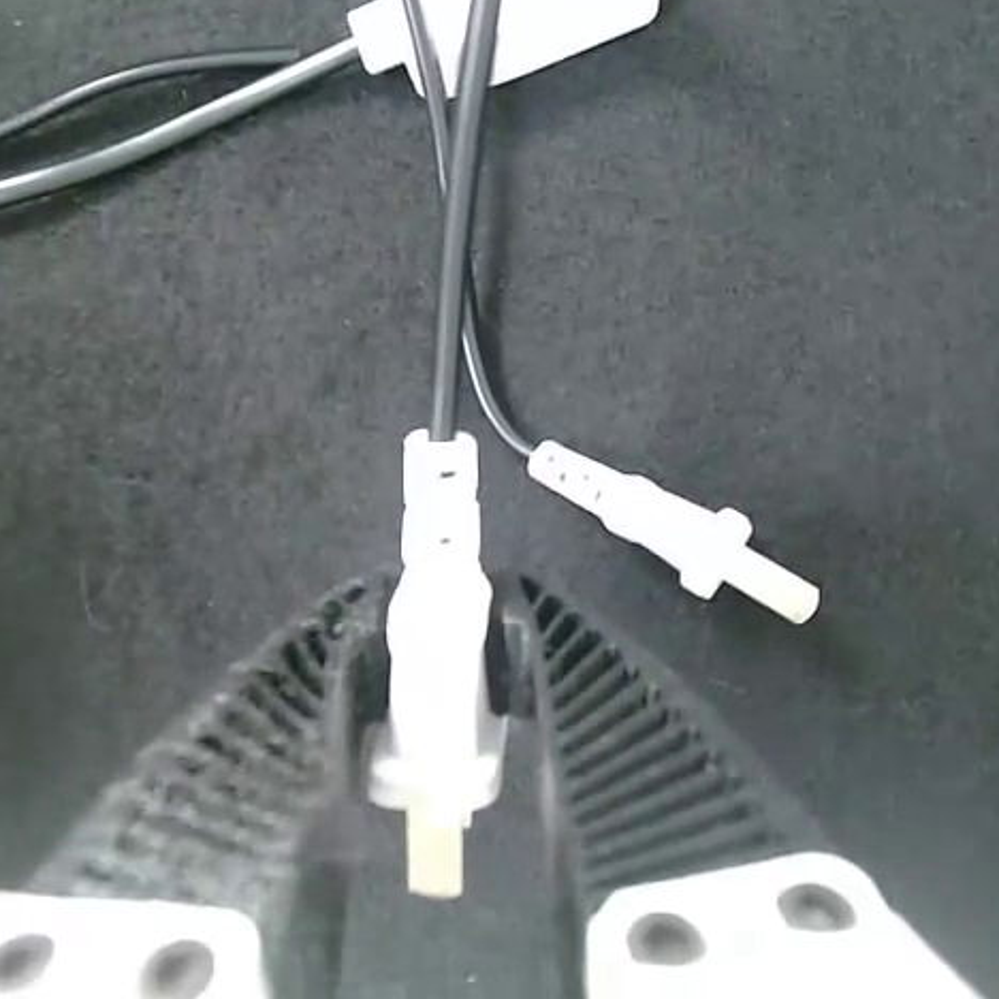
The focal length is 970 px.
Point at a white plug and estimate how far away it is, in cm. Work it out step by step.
Location: (703, 541)
Opposite edges: (529, 460), (815, 603)
Size in pixels = sqrt((815 - 529)**2 + (603 - 460)**2) = 320 px
True size ~ 5.4 cm
Depth = focal length * true size / size in pixels = 970 * 5.4 / 320 = 16.4 cm
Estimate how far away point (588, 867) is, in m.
0.08
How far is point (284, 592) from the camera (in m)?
0.18
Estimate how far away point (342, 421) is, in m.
0.18
